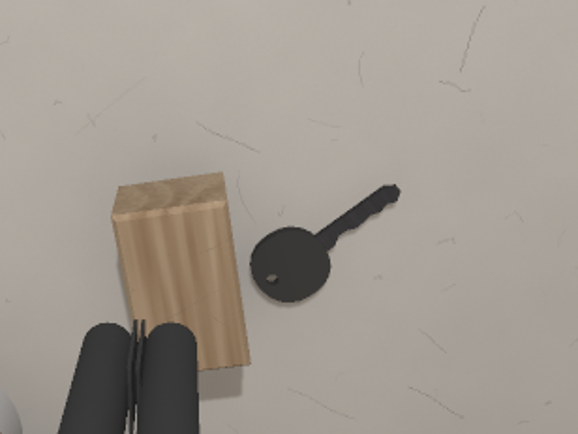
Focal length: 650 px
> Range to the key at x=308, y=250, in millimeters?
215 millimeters
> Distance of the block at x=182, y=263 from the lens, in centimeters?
19 centimeters
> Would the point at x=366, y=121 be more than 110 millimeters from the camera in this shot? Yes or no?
Yes
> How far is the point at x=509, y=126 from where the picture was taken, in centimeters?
21 centimeters
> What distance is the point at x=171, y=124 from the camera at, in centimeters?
19 centimeters
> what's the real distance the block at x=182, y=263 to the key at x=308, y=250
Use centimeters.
5 centimeters
